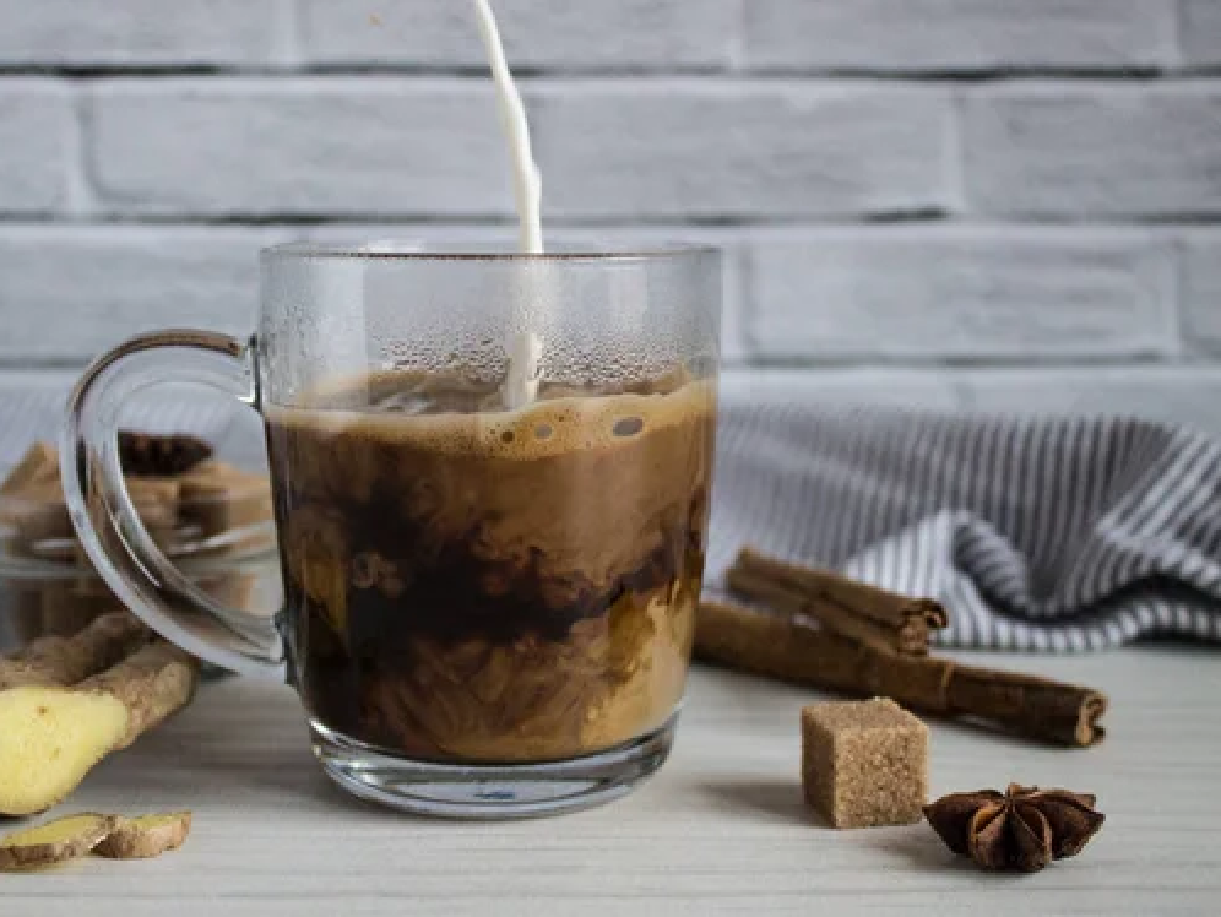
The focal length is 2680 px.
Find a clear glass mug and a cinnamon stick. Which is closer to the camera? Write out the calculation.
Clear glass mug: pixel (454, 508), depth ≈ 43.0 cm
Cinnamon stick: pixel (896, 675), depth ≈ 51.5 cm
Compare the depths: 43.0 < 51.5
Answer: clear glass mug
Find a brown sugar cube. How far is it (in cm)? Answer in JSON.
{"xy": [864, 763], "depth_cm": 43.9}
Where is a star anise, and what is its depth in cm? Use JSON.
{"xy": [1016, 825], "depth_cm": 41.7}
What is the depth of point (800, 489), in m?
0.650
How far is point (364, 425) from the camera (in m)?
0.433
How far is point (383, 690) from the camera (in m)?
0.442
